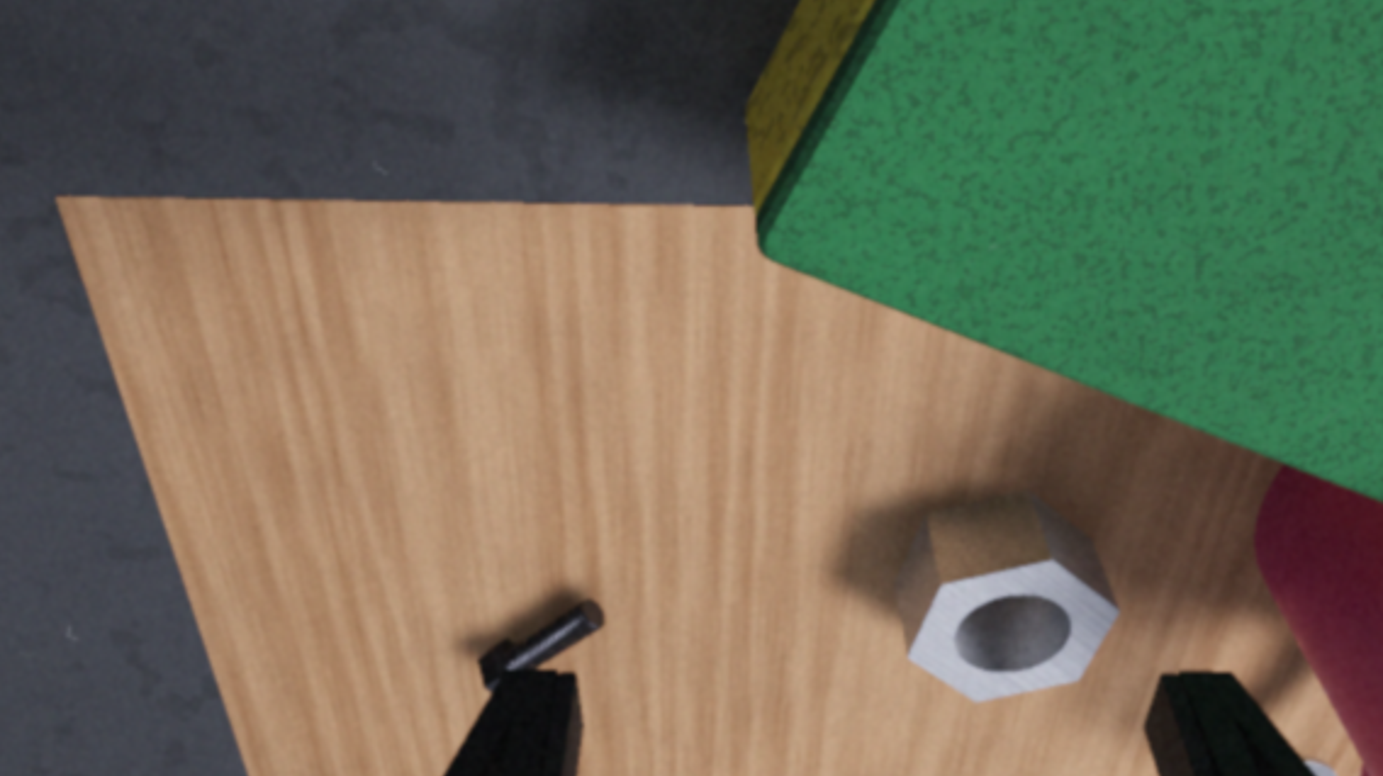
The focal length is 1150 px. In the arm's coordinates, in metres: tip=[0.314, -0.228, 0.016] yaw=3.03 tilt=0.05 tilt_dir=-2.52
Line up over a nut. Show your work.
Nut: at (1009, 628)
Where the gripper would land: (796, 213)
Offset right in the picture ~ 0.041 m
Offset up in the picture ~ -0.084 m
Picture right, in the arm's axes = (cos(yaw), sin(yaw)) = (cos(3.03), sin(3.03)) = (-0.994, 0.111)
Picture up, in the arm's axes = (-sin(yaw), cos(yaw)) = (-0.111, -0.994)
Move = offset right * picture right + offset up * picture up = 0.041 * (-0.994, 0.111) + (-0.084) * (-0.111, -0.994) = (-0.031, 0.088) m
Target = tip + move = (0.314, -0.228) + (-0.031, 0.088) = (0.283, -0.140) m
Distance to move = sqrt((-0.031)**2 + 0.088**2) = 0.093 m
Lined up to begin with (within 0.02 m)? 0.093 >= 0.02, so no
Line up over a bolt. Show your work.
Bolt: at (541, 643)
Where the gripper would land: (796, 213)
Offset right in the picture ~ -0.045 m
Offset up in the picture ~ -0.087 m
Picture right, in the arm's axes = (cos(yaw), sin(yaw)) = (cos(3.03), sin(3.03)) = (-0.994, 0.111)
Picture up, in the arm's axes = (-sin(yaw), cos(yaw)) = (-0.111, -0.994)
Move = offset right * picture right + offset up * picture up = -0.045 * (-0.994, 0.111) + (-0.087) * (-0.111, -0.994) = (0.054, 0.081) m
Target = tip + move = (0.314, -0.228) + (0.054, 0.081) = (0.368, -0.147) m
Distance to move = sqrt(0.054**2 + 0.081**2) = 0.097 m
Lined up to begin with (within 0.02 m)? 0.097 >= 0.02, so no
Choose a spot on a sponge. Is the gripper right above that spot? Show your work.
Sponge: at (1172, 96)
Where the gripper would land: (796, 213)
Offset right in the picture ~ 0.036 m
Offset up in the picture ~ 0.035 m
Picture right, in the arm's axes = (cos(yaw), sin(yaw)) = (cos(3.03), sin(3.03)) = (-0.994, 0.111)
Picture up, in the arm's axes = (-sin(yaw), cos(yaw)) = (-0.111, -0.994)
Move = offset right * picture right + offset up * picture up = 0.036 * (-0.994, 0.111) + 0.035 * (-0.111, -0.994) = (-0.040, -0.031) m
Target = tip + move = (0.314, -0.228) + (-0.040, -0.031) = (0.274, -0.259) m
Distance to move = sqrt((-0.040)**2 + (-0.031)**2) = 0.051 m
Lined up (within 0.02 m)? 0.051 >= 0.02, so no
